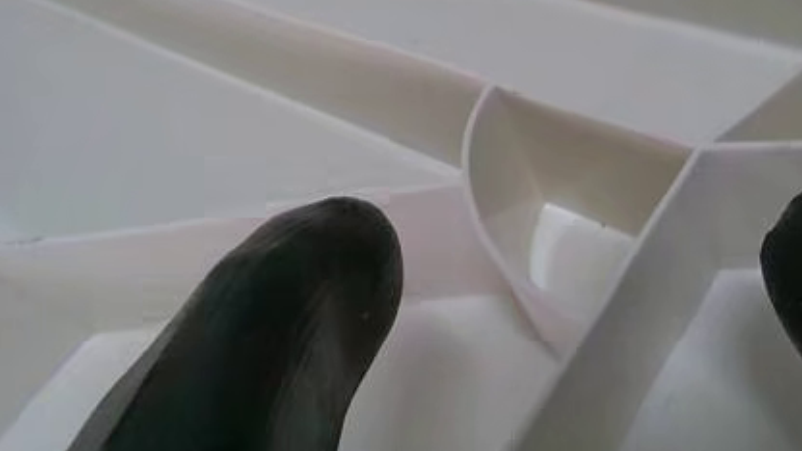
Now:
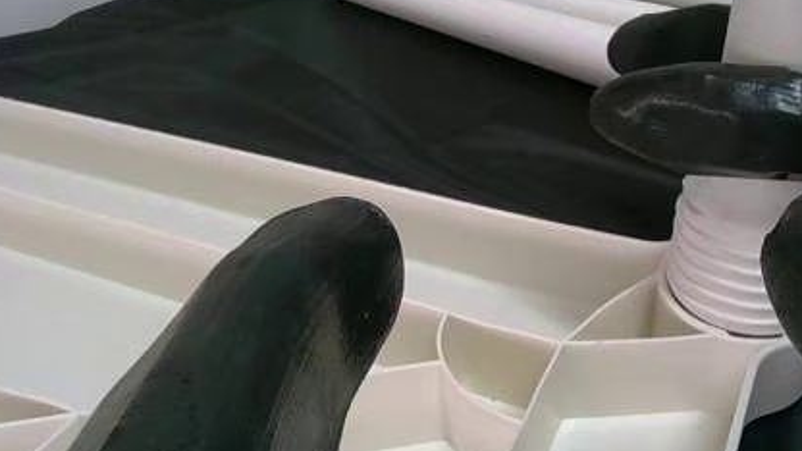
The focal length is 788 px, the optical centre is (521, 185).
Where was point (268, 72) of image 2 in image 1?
out of view
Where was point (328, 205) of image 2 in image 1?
on the gripper
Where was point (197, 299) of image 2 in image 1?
on the gripper
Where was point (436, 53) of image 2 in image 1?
out of view
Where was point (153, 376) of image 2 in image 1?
on the gripper
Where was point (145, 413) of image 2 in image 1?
on the gripper
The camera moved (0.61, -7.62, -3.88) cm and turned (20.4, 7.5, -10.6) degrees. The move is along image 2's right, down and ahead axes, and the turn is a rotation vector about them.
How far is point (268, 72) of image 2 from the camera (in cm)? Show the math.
Same point in image 1: out of view, so can't triangulate
Estimated depth ≈ 45.9 cm
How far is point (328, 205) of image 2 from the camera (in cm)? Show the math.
Same point in image 1: it moves with the camera, so can't triangulate
Estimated depth ≈ 9.5 cm
